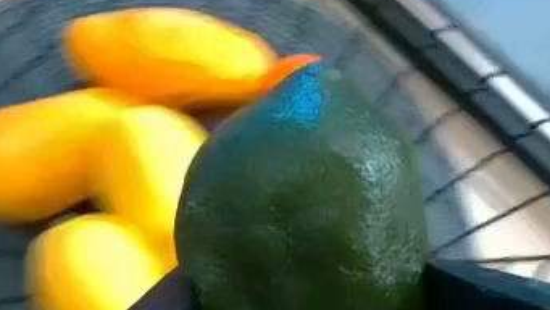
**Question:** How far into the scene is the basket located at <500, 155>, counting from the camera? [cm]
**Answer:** It's roughly 35.8 centimeters from the lens.

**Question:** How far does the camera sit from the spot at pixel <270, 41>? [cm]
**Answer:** 35.4 centimeters or so.

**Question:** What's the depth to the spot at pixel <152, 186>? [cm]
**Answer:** Its depth is about 22.7 centimeters.

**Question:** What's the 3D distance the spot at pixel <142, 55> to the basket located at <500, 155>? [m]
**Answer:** Somewhere around 0.241 meters.

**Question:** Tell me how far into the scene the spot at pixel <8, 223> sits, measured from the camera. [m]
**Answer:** The camera is 0.288 meters from the spot at pixel <8, 223>.

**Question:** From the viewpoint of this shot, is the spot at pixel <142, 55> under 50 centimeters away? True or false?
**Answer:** true

